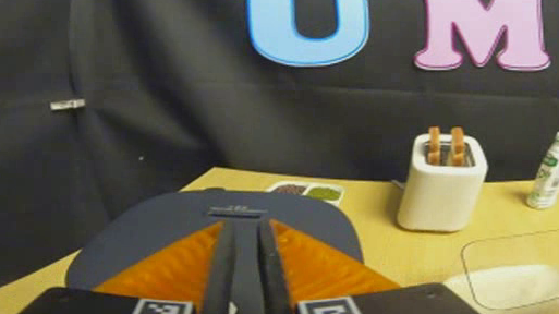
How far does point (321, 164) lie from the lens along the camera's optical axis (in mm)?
884

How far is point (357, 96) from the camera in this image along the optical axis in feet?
2.598

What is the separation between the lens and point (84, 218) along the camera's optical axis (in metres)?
1.013

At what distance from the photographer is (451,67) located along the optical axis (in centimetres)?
72.3

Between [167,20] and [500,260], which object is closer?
[500,260]

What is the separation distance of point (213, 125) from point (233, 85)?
0.434 feet

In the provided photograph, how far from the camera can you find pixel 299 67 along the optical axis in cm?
79.0

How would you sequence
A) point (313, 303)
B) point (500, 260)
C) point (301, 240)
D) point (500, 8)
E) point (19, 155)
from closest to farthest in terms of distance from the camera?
point (313, 303) → point (301, 240) → point (500, 260) → point (500, 8) → point (19, 155)

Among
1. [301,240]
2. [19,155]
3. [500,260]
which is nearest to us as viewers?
[301,240]

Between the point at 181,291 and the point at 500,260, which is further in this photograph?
the point at 500,260

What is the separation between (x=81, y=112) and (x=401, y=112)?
89.2cm

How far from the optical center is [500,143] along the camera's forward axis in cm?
74.9

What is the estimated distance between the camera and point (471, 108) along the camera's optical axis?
0.742 metres

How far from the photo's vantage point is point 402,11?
696 millimetres

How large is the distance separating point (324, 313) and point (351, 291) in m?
0.021

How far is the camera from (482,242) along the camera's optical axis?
50.8cm

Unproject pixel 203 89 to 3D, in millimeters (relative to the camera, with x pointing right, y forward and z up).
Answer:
(-192, 840, 188)

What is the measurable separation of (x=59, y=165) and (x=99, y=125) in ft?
0.632

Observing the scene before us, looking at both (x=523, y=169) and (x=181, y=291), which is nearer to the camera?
(x=181, y=291)

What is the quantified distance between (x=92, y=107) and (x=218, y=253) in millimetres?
970

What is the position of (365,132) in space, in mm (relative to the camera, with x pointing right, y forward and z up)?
(209, 826, 61)

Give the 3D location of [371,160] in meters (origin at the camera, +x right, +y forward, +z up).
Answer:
(0.228, 0.852, -0.017)

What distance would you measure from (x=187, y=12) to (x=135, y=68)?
233 millimetres
